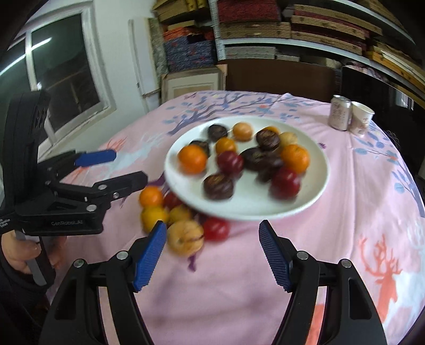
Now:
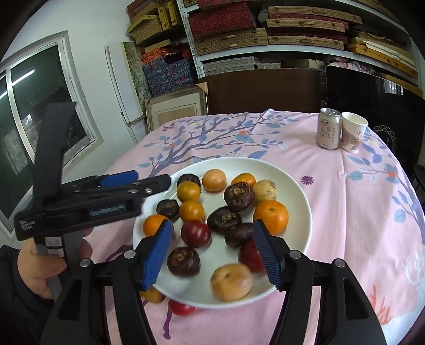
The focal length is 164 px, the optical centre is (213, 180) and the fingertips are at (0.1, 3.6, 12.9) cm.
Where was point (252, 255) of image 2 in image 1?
[282, 178]
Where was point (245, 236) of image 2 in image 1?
[275, 164]
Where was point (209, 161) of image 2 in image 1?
[236, 117]
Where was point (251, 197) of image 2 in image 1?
[278, 141]
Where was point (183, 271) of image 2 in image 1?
[219, 191]
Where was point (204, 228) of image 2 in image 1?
[238, 159]
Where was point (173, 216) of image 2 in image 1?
[206, 153]
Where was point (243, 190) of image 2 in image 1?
[272, 133]
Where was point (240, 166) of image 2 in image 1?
[265, 124]
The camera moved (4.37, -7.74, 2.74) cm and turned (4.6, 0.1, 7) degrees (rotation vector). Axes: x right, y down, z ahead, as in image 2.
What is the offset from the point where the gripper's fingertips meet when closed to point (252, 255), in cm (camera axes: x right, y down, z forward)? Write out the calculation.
Match in image 1: (282, 178)
Lens distortion: too large to triangulate
Estimated depth ≈ 15.4 cm
Right of the camera ≈ 4.0 cm
Down from the camera ≈ 7.7 cm
Offset = (right, down, depth) - fingertips = (4.0, 7.7, 15.4) - (0.1, 3.6, 12.9) = (3.9, 4.1, 2.5) cm
Is that point where the fingertips would close? no
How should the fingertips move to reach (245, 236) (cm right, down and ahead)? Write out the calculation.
Match in image 1: (275, 164)
Lens distortion: too large to triangulate
Estimated depth ≈ 17.4 cm
Right of the camera ≈ 3.5 cm
Down from the camera ≈ 6.3 cm
Offset = (right, down, depth) - fingertips = (3.5, 6.3, 17.4) - (0.1, 3.6, 12.9) = (3.4, 2.7, 4.5) cm
Is that point where the fingertips would close? no
